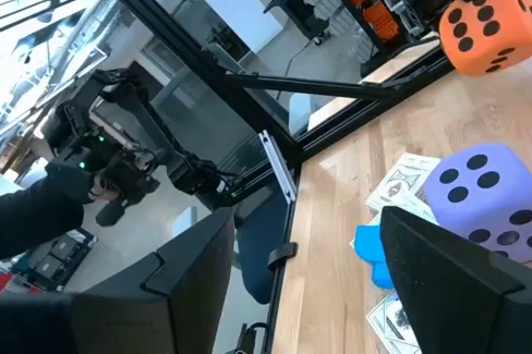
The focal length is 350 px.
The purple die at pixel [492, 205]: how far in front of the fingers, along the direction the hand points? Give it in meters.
About 0.144 meters.

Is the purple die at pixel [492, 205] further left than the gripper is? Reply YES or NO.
NO.

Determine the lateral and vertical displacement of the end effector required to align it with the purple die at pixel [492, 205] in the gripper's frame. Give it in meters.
0.158 meters to the right; 0.071 meters down.

